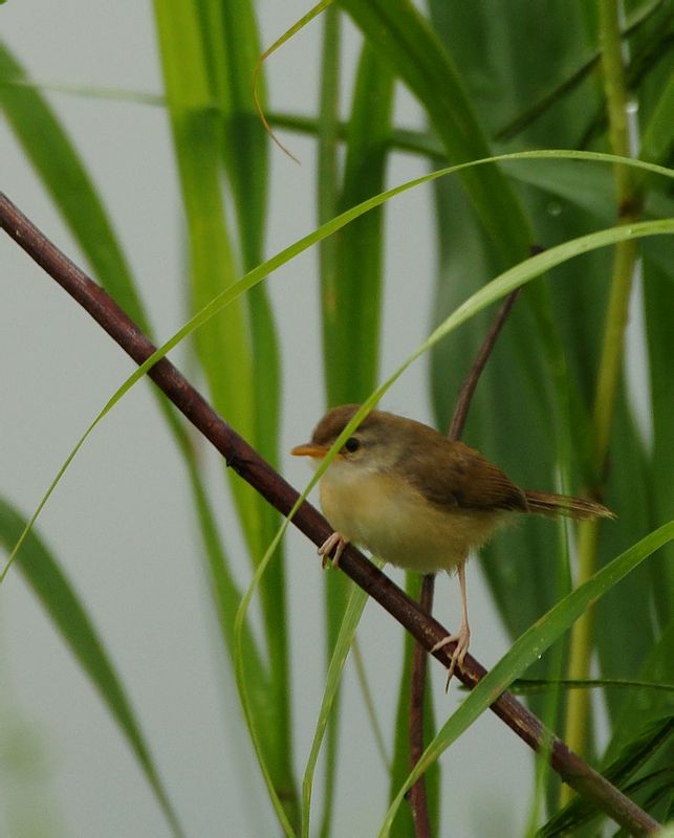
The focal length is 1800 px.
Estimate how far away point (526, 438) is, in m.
0.66
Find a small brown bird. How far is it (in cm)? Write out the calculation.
Pixel: (420, 499)
Endpoints: (291, 451), (612, 514)
Span in the image = sqrt((612 - 291)^2 + (514 - 451)^2) = 327 px
Real span ≈ 10.8 cm
Distance from the camera = focal length * real span / span in the image = 1800 * 10.8 / 327 = 59.4 cm
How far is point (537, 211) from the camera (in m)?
0.64
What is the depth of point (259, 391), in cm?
57.6
